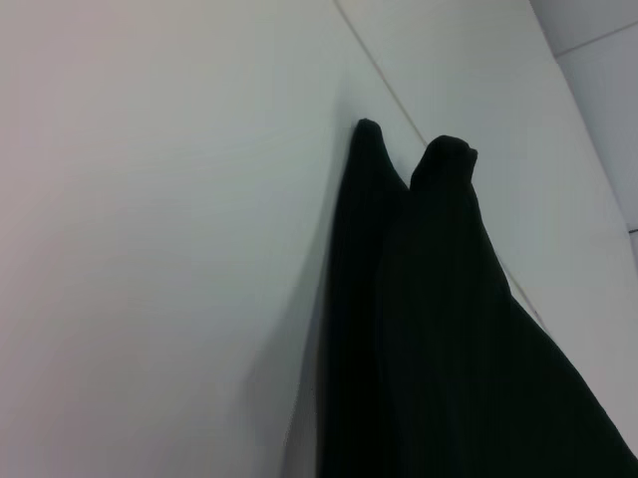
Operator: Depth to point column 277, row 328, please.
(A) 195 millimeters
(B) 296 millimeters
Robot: (A) 195 millimeters
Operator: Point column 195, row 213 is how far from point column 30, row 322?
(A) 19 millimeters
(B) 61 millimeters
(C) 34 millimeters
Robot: (B) 61 millimeters
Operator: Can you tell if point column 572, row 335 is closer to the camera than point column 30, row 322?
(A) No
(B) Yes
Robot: (A) No
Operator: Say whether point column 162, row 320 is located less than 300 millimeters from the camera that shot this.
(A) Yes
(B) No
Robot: (A) Yes
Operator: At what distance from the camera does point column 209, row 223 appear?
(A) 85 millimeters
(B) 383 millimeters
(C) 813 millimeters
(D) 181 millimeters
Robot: (D) 181 millimeters
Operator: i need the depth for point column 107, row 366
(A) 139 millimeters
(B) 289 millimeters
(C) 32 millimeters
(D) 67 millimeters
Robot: (A) 139 millimeters
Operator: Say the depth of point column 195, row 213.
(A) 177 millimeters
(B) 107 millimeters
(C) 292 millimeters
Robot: (A) 177 millimeters
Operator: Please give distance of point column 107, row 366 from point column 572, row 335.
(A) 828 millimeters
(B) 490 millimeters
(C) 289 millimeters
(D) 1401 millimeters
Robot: (B) 490 millimeters
